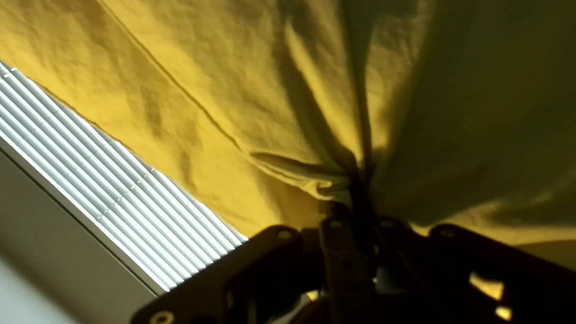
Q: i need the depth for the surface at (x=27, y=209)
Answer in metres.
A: It's 1.533 m away.
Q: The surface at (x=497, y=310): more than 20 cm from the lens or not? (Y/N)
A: N
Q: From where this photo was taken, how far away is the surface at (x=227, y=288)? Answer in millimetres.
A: I'd estimate 94 mm.
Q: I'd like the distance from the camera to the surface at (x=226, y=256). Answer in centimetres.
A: It's about 10.8 cm away.
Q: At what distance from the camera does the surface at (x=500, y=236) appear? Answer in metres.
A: That's 0.137 m.
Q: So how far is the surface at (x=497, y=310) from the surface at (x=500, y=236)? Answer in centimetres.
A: Best guess: 6.4 cm.
